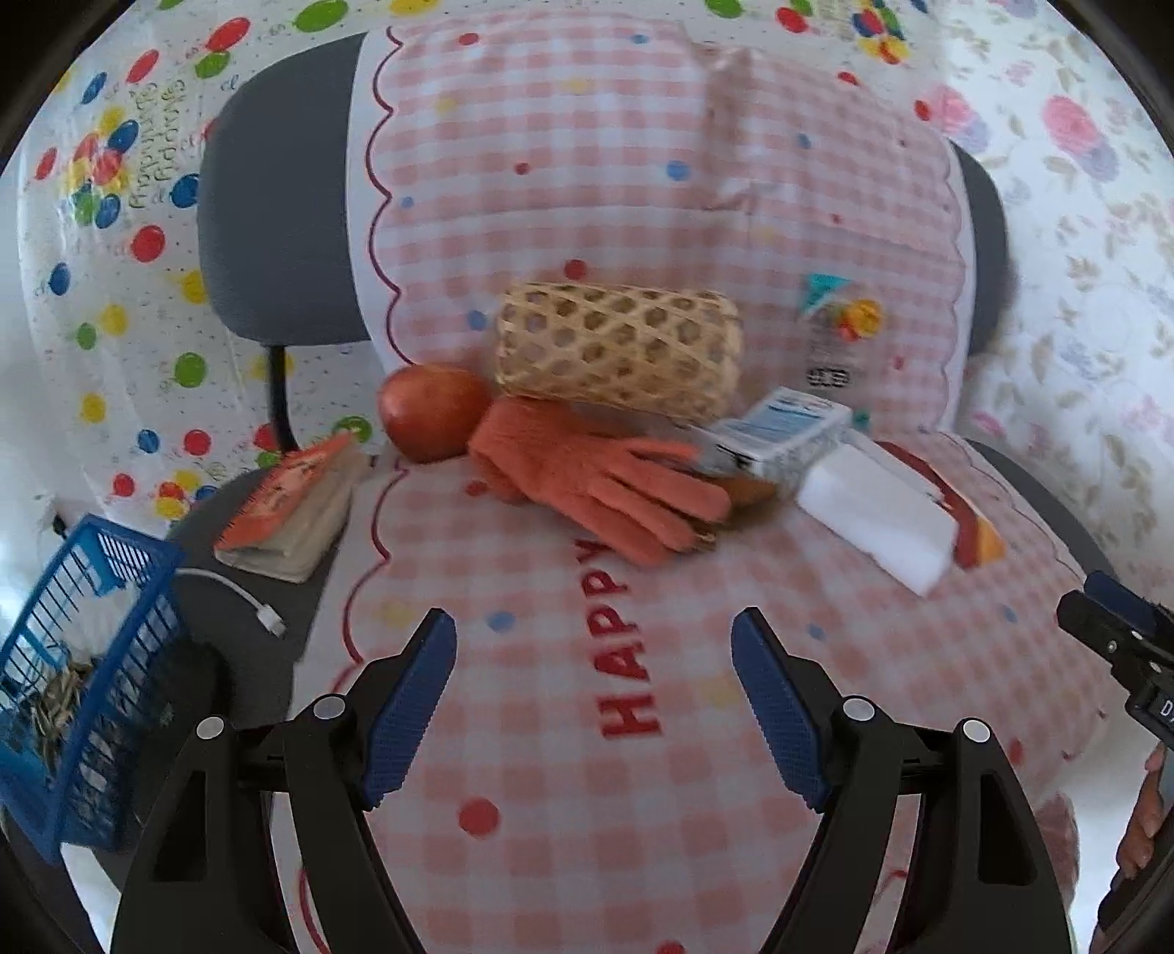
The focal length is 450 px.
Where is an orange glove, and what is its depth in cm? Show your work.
Location: (602, 481)
Edge pixels: (485, 416), (699, 523)
Span in the image = sqrt((699 - 485)^2 + (523 - 416)^2) = 239 px
True span: about 13.1 cm
Depth = focal length * true span / span in the image = 450 * 13.1 / 239 = 24.7 cm
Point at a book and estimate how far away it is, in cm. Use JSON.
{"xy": [294, 507], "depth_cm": 21.6}
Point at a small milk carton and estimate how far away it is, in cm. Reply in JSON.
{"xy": [782, 437], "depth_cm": 26.3}
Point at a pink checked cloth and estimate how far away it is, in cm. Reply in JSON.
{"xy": [610, 734], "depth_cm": 15.7}
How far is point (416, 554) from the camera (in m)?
0.23
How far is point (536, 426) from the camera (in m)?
0.26
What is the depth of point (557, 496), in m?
0.23
